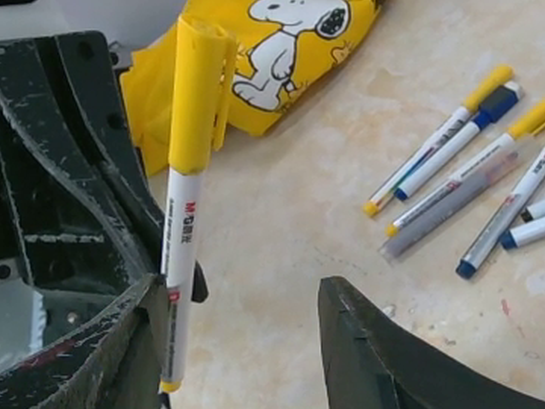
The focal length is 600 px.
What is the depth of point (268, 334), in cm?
40.0
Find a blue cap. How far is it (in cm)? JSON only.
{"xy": [504, 97], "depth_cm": 39.3}
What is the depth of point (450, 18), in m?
0.483
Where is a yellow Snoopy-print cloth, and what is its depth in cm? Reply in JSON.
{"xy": [298, 2], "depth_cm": 51.5}
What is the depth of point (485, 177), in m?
0.369
